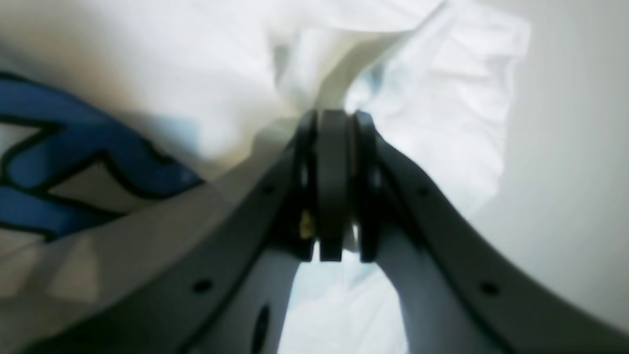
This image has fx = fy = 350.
> Length of the straight line joining the T-shirt at (159,11) and the point at (3,53) (m)? Tell me briefly.
The distance is about 0.054 meters.
> Estimate the extra distance from the camera to the blue letter at (64,144) compared with the point at (476,317). Answer in m. Tell me briefly.
Around 0.091 meters deeper.
> How far away from the viewer does the point at (189,30) sit (m)? Tell me briefly.
It's about 0.143 meters away.
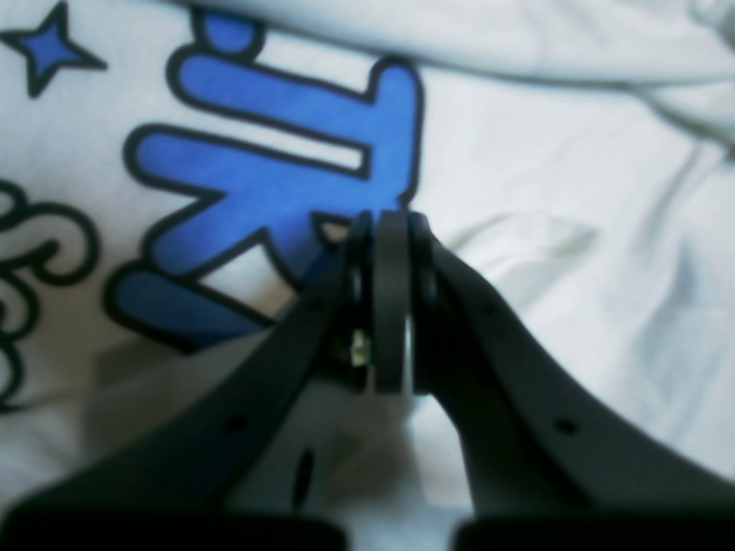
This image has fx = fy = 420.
> Length of the straight line joining the blue lettering at (277,168) and the point at (63,161) (m)? Tell me briefly.
The distance is about 0.058 meters.
> How far away from the viewer does the point at (188,191) sit (m)? Tell me briefly.
It's about 0.130 meters away.
